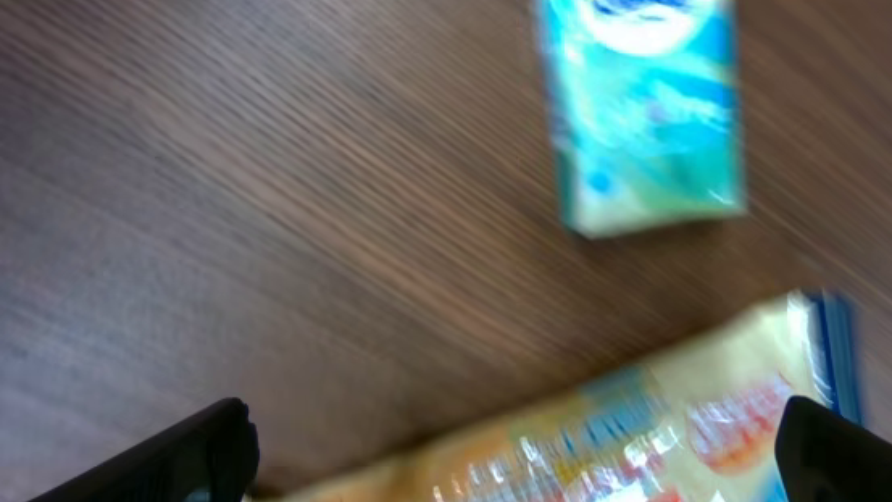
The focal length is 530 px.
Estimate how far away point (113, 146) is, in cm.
15.6
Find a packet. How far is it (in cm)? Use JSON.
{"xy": [636, 31], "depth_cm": 14.8}
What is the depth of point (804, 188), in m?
0.194
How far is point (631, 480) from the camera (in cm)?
17.6
